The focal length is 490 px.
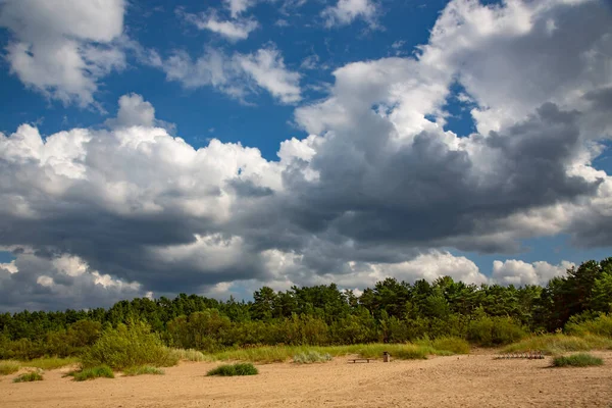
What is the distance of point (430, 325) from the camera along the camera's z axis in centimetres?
3828

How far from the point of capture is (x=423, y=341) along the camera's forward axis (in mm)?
31531

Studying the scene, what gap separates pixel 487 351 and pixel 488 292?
32477mm

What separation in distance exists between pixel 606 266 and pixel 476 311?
37.9 ft

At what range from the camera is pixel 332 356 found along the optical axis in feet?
91.6

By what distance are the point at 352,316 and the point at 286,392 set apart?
31.0 m

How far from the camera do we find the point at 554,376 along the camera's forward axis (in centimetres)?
1208

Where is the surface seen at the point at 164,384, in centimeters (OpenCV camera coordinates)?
(-506, 645, 1773)

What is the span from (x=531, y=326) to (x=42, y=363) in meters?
40.3

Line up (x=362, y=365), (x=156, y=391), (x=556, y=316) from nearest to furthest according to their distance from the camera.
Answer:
(x=156, y=391), (x=362, y=365), (x=556, y=316)

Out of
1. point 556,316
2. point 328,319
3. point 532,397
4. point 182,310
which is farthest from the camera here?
point 182,310

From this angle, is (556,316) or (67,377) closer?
(67,377)

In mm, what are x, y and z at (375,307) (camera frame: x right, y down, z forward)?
(8011, 11870, 56719)

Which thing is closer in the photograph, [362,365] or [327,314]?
[362,365]

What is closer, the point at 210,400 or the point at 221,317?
the point at 210,400

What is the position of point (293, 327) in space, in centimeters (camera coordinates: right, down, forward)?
(-105, 1024, 4088)

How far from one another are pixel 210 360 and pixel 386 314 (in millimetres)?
18308

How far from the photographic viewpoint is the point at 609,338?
2214 cm

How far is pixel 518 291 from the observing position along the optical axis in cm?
6700

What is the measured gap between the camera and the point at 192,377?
2016 centimetres

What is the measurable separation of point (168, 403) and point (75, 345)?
44297 mm

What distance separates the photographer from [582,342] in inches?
791

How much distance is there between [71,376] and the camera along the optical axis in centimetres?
2311
